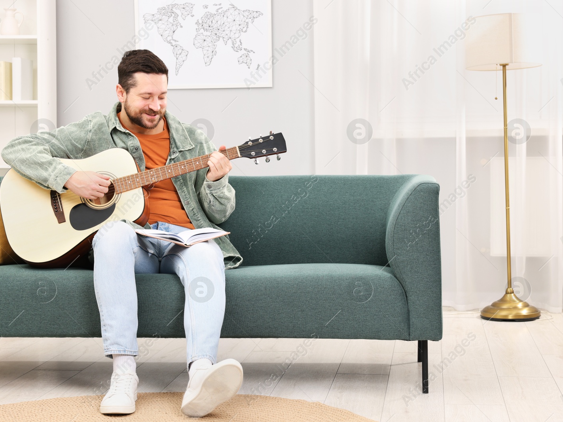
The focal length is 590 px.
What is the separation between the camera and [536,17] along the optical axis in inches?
114

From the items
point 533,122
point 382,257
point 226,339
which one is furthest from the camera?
point 533,122

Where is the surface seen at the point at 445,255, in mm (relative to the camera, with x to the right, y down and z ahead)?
(843, 228, 3036)

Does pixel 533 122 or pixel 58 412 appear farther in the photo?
pixel 533 122

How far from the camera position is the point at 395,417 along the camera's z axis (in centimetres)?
149

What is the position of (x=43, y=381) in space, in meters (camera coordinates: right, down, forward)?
(-0.74, 0.53, 1.84)

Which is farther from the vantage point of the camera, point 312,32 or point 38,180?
point 312,32

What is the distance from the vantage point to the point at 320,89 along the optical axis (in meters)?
3.08

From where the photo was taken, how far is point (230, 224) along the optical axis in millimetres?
2103

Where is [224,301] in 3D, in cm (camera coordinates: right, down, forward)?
(-15, 24, 156)

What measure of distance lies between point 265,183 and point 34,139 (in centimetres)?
79

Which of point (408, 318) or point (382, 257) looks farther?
point (382, 257)

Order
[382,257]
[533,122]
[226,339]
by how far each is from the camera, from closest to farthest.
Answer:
[382,257]
[226,339]
[533,122]

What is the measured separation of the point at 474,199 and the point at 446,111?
1.55ft

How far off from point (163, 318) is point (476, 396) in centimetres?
90

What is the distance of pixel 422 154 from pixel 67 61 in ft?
6.56

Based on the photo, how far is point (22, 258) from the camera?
176 cm

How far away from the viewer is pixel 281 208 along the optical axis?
2115mm

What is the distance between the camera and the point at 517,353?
2122 mm

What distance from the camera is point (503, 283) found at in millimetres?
3013

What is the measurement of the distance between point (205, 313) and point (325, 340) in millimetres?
950

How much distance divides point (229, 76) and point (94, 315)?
1.82 meters

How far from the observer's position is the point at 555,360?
203cm
